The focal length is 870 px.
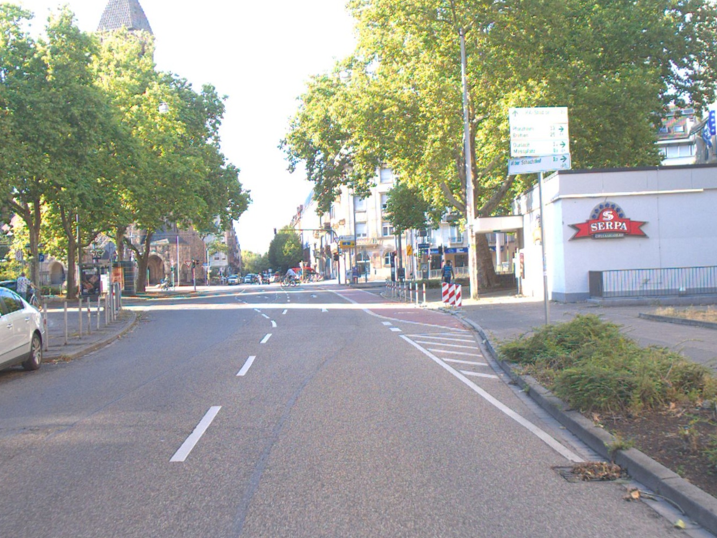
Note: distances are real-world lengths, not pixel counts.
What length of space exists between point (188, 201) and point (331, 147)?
24548 mm

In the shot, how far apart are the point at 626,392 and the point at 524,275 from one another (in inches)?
1246

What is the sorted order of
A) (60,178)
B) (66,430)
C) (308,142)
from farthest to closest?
(60,178) > (308,142) > (66,430)

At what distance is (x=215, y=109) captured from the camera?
7808 centimetres

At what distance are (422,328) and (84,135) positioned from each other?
3436 centimetres

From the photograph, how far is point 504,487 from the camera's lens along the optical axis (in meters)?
6.34

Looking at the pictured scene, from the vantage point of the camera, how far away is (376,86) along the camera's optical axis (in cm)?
4234

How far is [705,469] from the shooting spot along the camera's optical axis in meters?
6.33

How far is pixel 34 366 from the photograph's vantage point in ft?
48.5

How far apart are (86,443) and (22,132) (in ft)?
176

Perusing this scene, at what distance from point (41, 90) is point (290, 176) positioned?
51.0 ft

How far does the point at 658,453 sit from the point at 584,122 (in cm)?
3231

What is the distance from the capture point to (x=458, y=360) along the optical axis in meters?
15.2

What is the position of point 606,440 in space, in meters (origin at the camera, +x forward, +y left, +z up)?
(7.52, -2.13, -1.40)

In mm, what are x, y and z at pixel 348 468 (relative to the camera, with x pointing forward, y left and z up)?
(6940, 80, -1511)

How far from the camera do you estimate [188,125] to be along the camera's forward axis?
246 feet

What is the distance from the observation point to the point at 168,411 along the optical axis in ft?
32.6

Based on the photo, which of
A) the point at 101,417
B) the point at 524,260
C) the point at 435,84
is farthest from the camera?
the point at 524,260

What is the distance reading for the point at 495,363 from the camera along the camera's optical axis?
14.7 metres

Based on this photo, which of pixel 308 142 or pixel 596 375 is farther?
pixel 308 142

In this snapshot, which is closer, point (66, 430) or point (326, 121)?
point (66, 430)

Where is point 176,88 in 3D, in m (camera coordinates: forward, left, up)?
(78.44, 16.42, 15.51)

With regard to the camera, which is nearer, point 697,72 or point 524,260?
point 524,260
